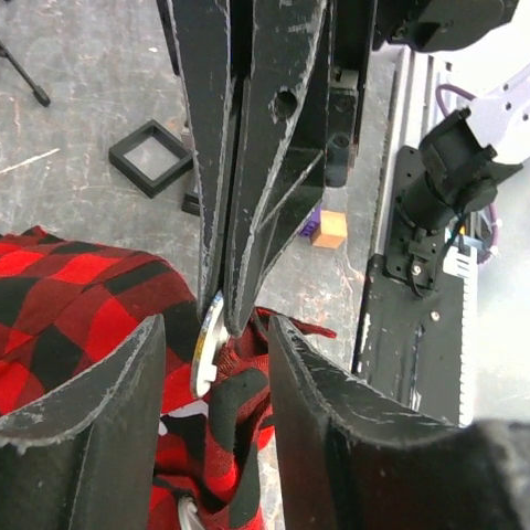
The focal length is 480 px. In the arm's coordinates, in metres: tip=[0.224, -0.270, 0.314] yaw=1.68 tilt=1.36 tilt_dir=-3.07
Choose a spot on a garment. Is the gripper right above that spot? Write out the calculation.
Garment: at (11, 308)
Spot straight below the gripper: (208, 346)
Error right in the image ≈ -0.112 m
Error up in the image ≈ 0.069 m
Image right, in the arm's axes = (cos(yaw), sin(yaw)) = (cos(1.68), sin(1.68)) = (-0.109, 0.994)
Image up, in the arm's axes = (-sin(yaw), cos(yaw)) = (-0.994, -0.109)
Move = error right · image right + error up · image up = -0.112 · (-0.109, 0.994) + 0.069 · (-0.994, -0.109) = (-0.056, -0.119) m
New position = tip + move = (0.224, -0.270) + (-0.056, -0.119) = (0.168, -0.389) m
Distance to move = √((-0.056)² + (-0.119)²) = 0.132 m
Lined up (within 0.02 m)? 0.132 ≥ 0.02, so no
